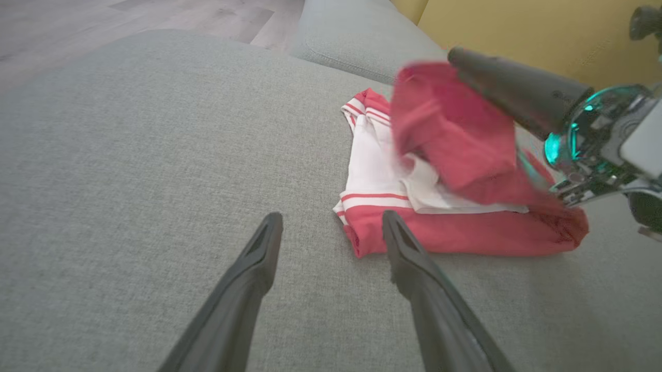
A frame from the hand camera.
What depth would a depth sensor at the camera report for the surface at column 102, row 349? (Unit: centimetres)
roughly 11.0 centimeters
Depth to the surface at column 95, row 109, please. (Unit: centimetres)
roughly 19.5 centimeters
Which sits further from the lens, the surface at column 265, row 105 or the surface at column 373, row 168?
the surface at column 265, row 105
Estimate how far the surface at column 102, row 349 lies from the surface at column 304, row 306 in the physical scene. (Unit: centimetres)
roughly 9.7 centimeters
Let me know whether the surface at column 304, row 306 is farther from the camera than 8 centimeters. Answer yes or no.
yes
